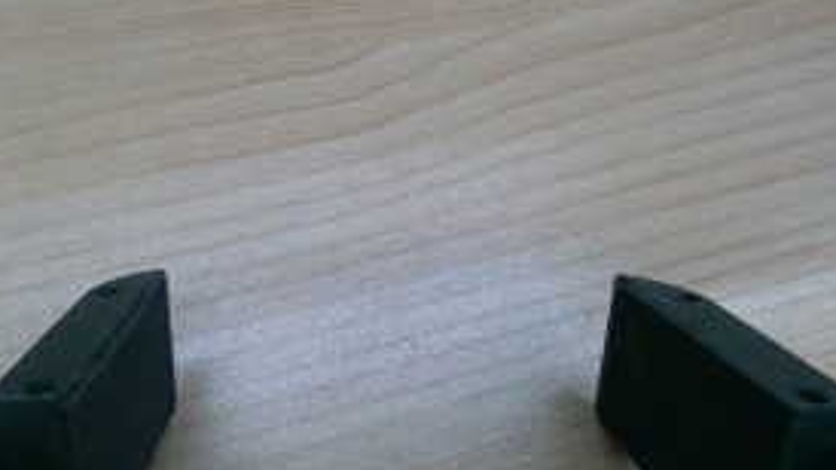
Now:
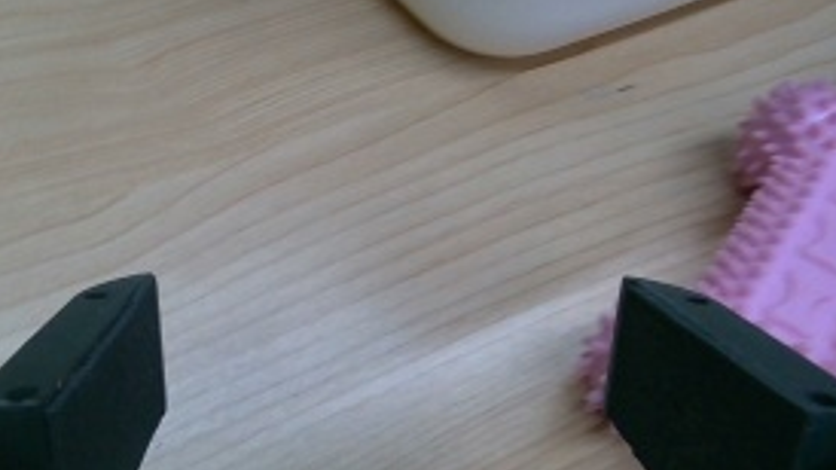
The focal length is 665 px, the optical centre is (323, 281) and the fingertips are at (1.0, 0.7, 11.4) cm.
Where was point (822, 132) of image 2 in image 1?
out of view
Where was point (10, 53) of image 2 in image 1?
out of view
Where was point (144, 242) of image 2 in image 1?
[395, 106]
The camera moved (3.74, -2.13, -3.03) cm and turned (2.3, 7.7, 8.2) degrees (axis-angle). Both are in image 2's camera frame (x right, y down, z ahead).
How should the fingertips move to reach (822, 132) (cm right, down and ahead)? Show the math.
Same point in image 1: out of view, so can't triangulate
Depth: about 16.1 cm
Right of the camera: about 12.2 cm
Down from the camera: about -3.7 cm
From the fingertips = (right, down, depth) - fingertips = (12.2, -3.7, 16.1) - (1.0, 0.7, 11.4) = (11.2, -4.4, 4.7) cm
If I closed now, would that point be between the fingertips? no
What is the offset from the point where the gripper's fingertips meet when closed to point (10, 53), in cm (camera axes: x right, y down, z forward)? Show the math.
Same point in image 1: out of view, so can't triangulate
Depth: about 20.4 cm
Right of the camera = (x - centre x) * depth / focal length = (10 - 323) * 20.4 / 665 = -9.6 cm
Down from the camera = (y - centre y) * depth / focal length = (53 - 281) * 20.4 / 665 = -7.0 cm
From the fingertips = (right, down, depth) - fingertips = (-9.6, -7.0, 20.4) - (1.0, 0.7, 11.4) = (-10.6, -7.7, 9.0) cm
If I closed now, would that point be between the fingertips? no
